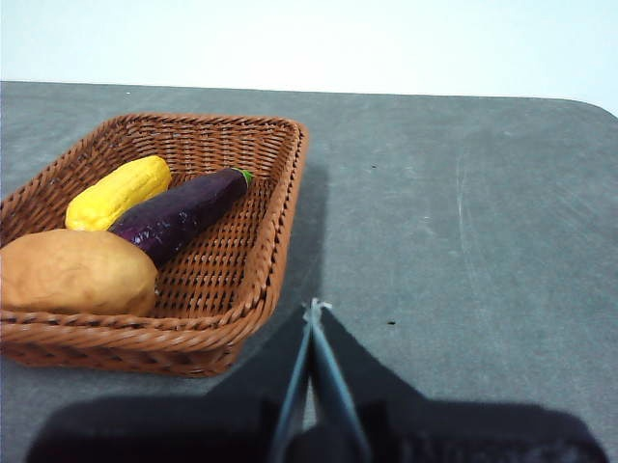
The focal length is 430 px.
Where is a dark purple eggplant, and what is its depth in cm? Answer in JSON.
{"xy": [164, 222], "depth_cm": 29.8}
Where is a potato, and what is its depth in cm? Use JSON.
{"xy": [56, 270], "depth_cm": 22.4}
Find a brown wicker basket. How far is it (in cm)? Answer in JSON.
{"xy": [219, 288], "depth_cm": 29.9}
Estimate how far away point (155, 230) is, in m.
0.29
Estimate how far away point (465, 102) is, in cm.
68.6
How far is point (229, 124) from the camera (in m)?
0.42
